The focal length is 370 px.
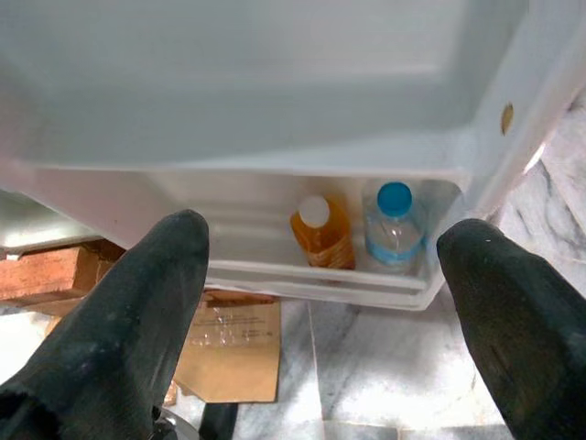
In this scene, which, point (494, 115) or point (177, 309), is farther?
point (494, 115)

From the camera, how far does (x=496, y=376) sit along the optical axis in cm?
7.6

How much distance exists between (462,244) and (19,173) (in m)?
0.33

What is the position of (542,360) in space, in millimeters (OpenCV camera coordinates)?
(42, 25, 63)

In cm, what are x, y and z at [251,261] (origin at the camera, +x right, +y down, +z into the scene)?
(-5.2, 5.8, 46.0)

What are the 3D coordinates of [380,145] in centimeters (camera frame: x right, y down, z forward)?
(4.8, -3.9, 20.5)

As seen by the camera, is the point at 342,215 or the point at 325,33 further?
the point at 342,215

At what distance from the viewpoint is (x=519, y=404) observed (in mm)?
69

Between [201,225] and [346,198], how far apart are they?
0.33 m

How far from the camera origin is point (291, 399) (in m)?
0.71

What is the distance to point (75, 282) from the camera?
73.4 cm

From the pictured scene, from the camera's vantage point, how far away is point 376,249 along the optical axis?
41.1 centimetres

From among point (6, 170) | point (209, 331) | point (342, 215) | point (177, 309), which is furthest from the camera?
point (209, 331)

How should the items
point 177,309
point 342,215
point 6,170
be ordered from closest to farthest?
1. point 177,309
2. point 6,170
3. point 342,215

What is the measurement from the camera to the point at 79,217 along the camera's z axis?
1.213ft

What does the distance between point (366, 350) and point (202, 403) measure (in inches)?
13.69

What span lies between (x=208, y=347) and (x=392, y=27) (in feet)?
2.41

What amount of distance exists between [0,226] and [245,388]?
581mm

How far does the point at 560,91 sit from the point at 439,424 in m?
0.66

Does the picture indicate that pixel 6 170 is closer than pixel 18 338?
Yes

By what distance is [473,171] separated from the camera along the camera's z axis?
0.19 meters

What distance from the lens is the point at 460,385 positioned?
2.127 ft

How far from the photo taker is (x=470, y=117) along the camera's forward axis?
19.5cm
